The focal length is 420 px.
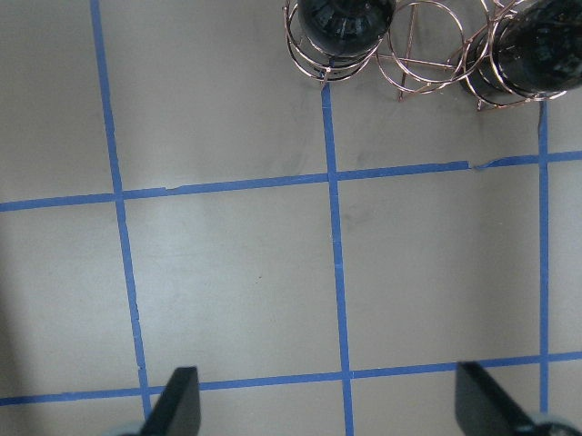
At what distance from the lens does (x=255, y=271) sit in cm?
48.7

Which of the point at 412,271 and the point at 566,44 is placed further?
the point at 412,271

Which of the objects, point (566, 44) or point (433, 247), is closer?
point (566, 44)

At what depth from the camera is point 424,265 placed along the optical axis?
0.485 metres

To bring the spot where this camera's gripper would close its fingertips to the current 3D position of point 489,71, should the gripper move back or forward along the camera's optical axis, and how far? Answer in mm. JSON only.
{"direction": "forward", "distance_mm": 212}

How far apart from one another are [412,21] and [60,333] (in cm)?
53.6

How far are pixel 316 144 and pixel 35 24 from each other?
0.332 meters

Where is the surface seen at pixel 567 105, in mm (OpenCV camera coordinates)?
(299, -121, 461)

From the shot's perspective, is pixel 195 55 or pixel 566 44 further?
pixel 195 55

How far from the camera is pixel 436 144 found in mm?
467

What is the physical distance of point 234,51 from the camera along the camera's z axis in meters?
0.455

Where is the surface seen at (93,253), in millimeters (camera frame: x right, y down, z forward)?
(-235, 45, 486)

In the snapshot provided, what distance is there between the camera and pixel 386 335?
497 mm

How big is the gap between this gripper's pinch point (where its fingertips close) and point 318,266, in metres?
0.327

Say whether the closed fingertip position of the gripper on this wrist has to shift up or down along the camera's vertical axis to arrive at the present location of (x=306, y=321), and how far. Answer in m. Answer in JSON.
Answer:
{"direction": "down", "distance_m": 0.065}

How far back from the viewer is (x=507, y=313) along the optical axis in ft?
1.617

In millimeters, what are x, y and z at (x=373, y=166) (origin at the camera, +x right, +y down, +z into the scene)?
(86, -55, 471)

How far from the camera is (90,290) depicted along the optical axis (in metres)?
0.491

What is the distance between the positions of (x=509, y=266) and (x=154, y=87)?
450 millimetres

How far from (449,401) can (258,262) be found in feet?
0.939

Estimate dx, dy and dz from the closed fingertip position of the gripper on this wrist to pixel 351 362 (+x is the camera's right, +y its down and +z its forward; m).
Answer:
(0.055, 0.116, 0.342)

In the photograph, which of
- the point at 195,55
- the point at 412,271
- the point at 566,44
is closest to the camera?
the point at 566,44

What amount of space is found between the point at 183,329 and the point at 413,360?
0.905ft

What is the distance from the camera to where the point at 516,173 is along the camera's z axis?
47.1 centimetres

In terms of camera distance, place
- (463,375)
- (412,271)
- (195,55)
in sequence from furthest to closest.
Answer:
1. (412,271)
2. (195,55)
3. (463,375)

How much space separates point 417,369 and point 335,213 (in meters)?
0.214

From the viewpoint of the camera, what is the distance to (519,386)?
505 mm
